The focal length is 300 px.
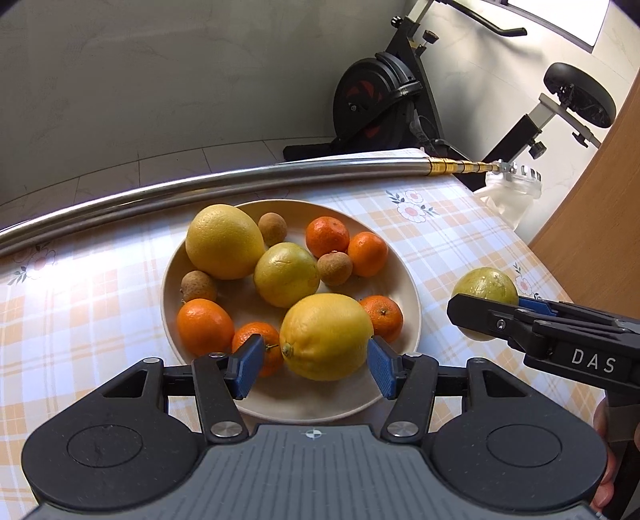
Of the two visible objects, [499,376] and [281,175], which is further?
[281,175]

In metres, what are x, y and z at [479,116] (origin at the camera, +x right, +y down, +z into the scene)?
(0.639, -0.599, 0.924)

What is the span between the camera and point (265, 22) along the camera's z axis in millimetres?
866

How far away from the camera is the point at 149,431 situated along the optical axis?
5.4 centimetres

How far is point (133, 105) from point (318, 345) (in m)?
1.248

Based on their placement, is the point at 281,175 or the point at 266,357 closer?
the point at 266,357

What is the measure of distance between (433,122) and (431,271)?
30.79 inches

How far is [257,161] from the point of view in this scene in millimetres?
1216

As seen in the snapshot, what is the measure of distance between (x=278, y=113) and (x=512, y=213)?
1090 millimetres

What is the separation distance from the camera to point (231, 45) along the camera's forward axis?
2.924ft

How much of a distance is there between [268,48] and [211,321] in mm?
1238

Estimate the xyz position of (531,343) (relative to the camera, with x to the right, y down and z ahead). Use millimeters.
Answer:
(94, 31, 101)

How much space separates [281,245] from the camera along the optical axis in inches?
8.16

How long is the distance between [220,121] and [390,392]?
1337 mm

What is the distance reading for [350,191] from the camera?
0.353 m

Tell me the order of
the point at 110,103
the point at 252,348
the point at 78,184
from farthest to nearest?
1. the point at 78,184
2. the point at 110,103
3. the point at 252,348

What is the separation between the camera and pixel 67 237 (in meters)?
0.225

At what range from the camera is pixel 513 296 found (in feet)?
0.502

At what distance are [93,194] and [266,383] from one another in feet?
3.850

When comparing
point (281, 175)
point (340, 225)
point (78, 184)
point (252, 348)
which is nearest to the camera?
point (252, 348)

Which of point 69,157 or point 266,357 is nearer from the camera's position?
point 266,357

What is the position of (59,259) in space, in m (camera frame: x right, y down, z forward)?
(-0.244, -0.011, 0.209)

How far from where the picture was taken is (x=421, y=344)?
0.236 metres
